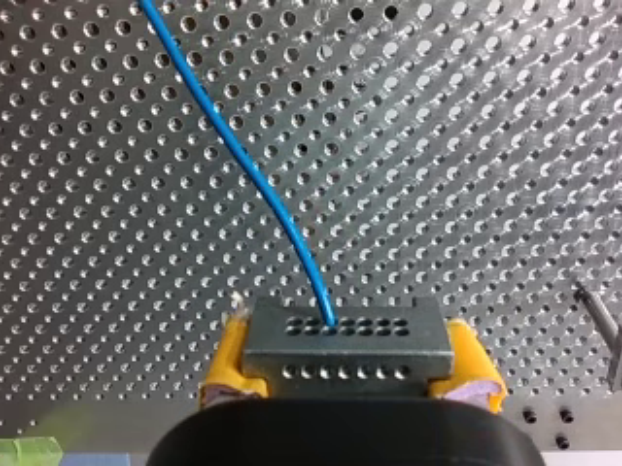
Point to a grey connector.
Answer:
[345,340]

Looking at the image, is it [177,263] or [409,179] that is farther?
[177,263]

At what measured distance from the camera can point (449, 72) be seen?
1.167 ft

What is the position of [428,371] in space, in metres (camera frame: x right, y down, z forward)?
(0.023, 0.027, 0.114)

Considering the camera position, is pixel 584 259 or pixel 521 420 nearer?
pixel 584 259

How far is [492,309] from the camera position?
1.415ft

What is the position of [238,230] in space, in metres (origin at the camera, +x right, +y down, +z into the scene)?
(-0.052, -0.002, 0.419)

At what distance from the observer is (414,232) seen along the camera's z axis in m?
0.407

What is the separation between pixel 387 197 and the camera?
397 millimetres

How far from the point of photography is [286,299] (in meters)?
0.444

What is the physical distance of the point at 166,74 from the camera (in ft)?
1.225

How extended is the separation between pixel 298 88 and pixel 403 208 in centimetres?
10.6

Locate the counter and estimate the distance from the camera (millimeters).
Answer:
(531, 146), 371 millimeters

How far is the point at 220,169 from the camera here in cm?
39.9

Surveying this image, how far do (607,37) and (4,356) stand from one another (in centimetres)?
50.0

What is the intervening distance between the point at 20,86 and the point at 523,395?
42.8cm

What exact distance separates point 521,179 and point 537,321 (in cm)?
11.7

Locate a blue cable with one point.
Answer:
(247, 164)

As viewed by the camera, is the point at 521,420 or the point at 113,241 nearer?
the point at 113,241

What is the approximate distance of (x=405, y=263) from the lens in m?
0.419
